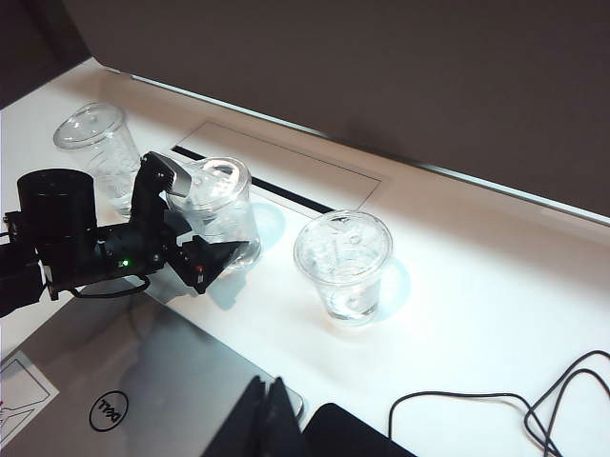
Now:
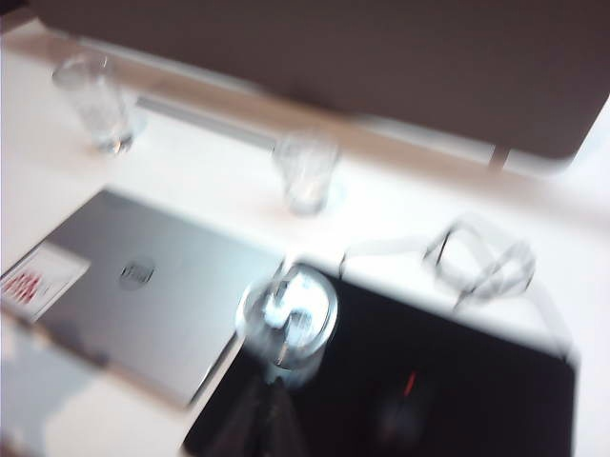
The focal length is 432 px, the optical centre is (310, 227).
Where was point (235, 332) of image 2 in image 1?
out of view
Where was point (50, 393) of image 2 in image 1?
out of view
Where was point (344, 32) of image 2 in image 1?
[409, 67]
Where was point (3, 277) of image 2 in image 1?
out of view
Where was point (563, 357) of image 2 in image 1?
out of view
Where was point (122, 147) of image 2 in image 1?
hidden
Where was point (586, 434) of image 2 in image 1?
out of view
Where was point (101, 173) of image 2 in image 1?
hidden
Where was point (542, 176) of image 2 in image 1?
out of view
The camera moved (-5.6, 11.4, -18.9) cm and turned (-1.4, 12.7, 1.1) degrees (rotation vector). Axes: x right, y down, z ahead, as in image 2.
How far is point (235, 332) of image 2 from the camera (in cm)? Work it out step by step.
Same point in image 1: out of view, so can't triangulate
Estimated depth ≈ 52.2 cm
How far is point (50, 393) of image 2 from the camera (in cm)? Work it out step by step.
Same point in image 1: out of view, so can't triangulate
Estimated depth ≈ 49.1 cm
